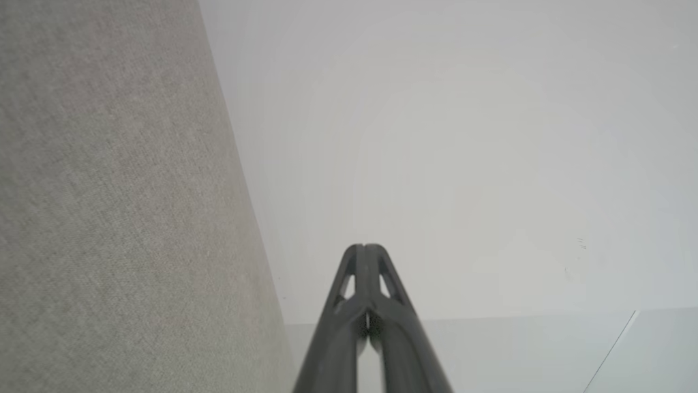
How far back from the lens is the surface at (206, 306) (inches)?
10.8 inches.
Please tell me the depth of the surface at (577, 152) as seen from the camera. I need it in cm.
50.6 centimeters.
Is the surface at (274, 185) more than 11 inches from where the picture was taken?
Yes.
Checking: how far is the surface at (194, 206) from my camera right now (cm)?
26.4 centimeters.
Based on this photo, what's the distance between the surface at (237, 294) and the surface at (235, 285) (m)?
0.009 meters.
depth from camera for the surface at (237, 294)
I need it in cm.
32.6 centimeters.
